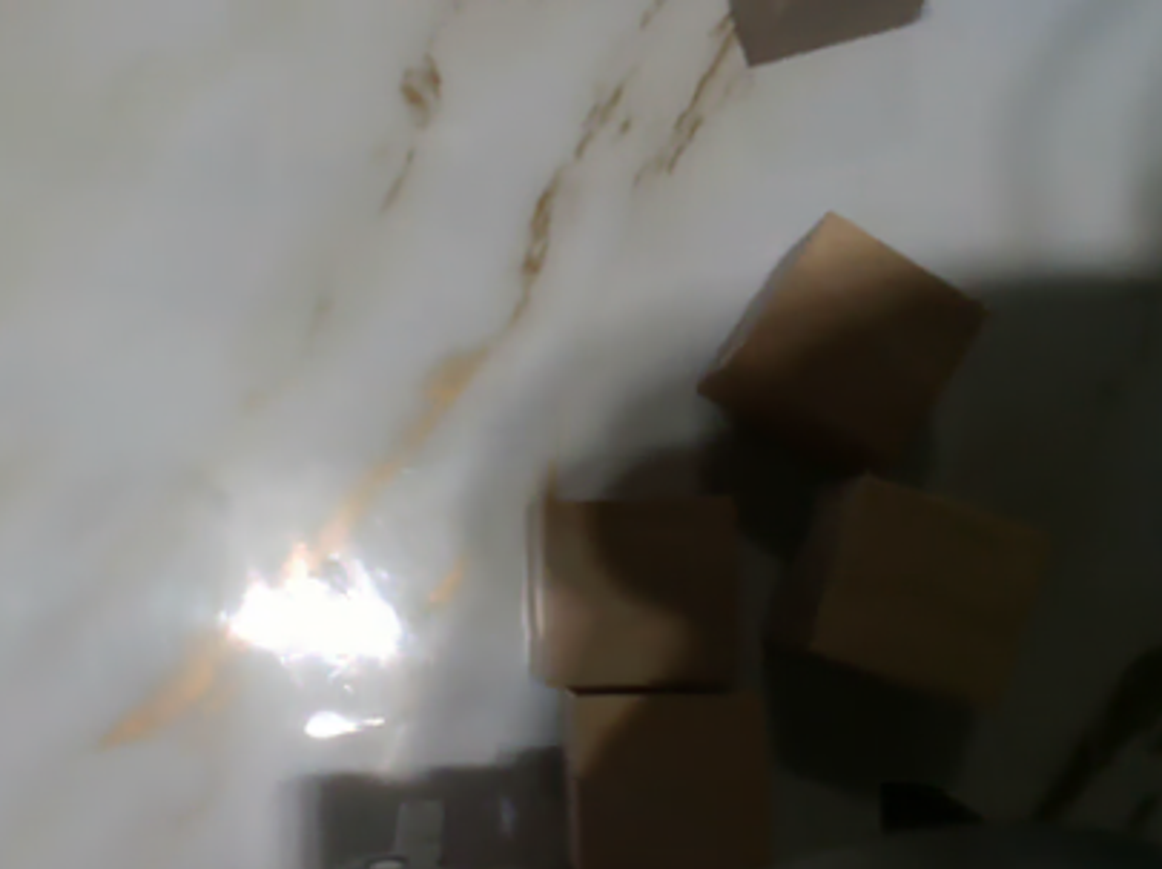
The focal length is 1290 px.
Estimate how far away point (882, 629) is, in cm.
20.4
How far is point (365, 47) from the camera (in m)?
0.24
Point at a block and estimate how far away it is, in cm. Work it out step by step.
Position in the image: (842, 354)
Endpoints: (756, 299), (931, 410)
Apparent span = sqrt((931 - 756)^2 + (410 - 299)^2) = 207 px
Physical span ≈ 3.3 cm
Distance = focal length * physical span / apparent span = 1290 * 3.3 / 207 = 20.6 cm
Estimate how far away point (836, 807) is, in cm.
23.1
